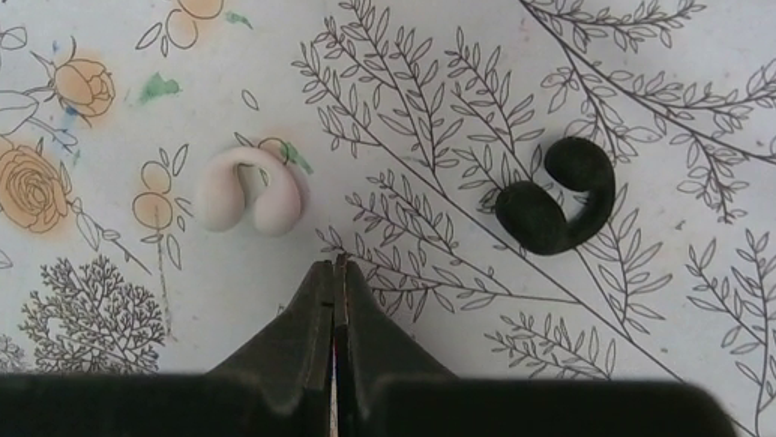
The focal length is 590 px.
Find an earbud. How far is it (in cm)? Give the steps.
Position in the image: (575, 161)
Edge pixels: (516, 239), (609, 158)
Span in pixels = √((609 − 516)² + (239 − 158)²) = 123 px
Actual span ≈ 2.6 cm
Depth = focal length × actual span ÷ span in pixels = 590 × 2.6 ÷ 123 = 12.5 cm
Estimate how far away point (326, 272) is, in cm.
13.6
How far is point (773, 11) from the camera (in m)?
0.12
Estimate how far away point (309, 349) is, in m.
0.09
